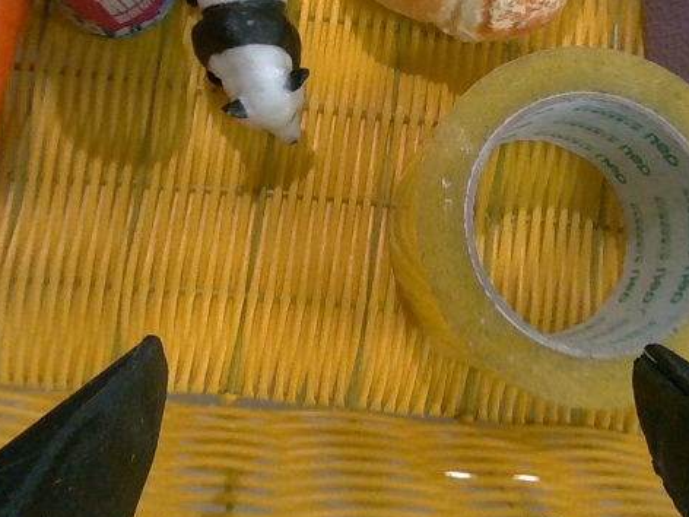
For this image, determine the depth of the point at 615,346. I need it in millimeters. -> 176 mm
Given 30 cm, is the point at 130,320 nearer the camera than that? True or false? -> True
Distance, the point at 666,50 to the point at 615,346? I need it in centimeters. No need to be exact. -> 12 cm
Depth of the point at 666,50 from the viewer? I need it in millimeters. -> 215 mm
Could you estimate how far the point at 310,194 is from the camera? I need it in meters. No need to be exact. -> 0.22 m
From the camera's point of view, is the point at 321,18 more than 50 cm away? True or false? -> False
